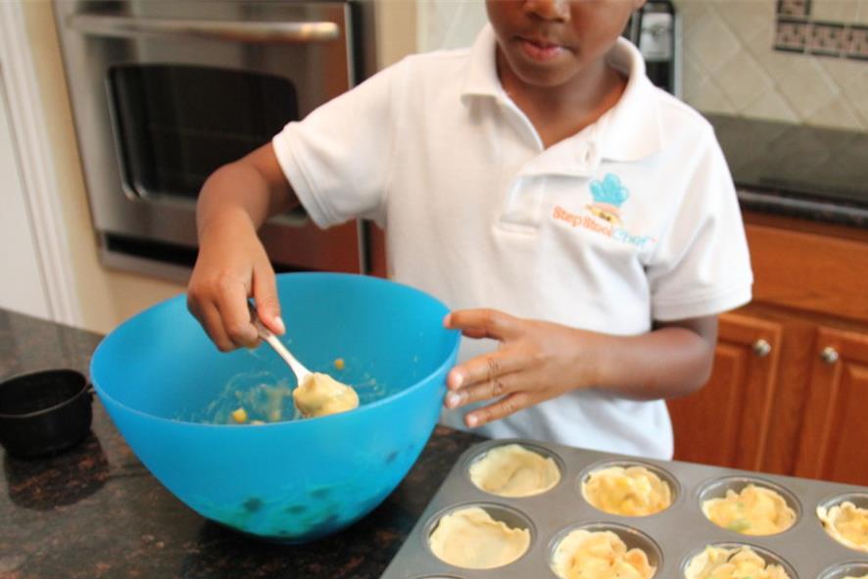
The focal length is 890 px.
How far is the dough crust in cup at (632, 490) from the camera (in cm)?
88.7
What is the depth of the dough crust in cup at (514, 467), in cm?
92.7
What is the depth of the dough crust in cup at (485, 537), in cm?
82.7
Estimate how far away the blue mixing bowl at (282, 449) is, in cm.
86.9
